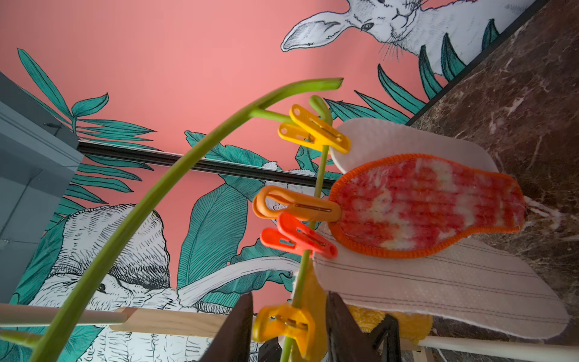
The fingertips would draw even with the yellow peg after a forward move of 0.6 cm.
The gripper's remaining advance to be level with the red-orange insole is 7.4 cm.
To reach the red-orange insole, the hand has to go right.
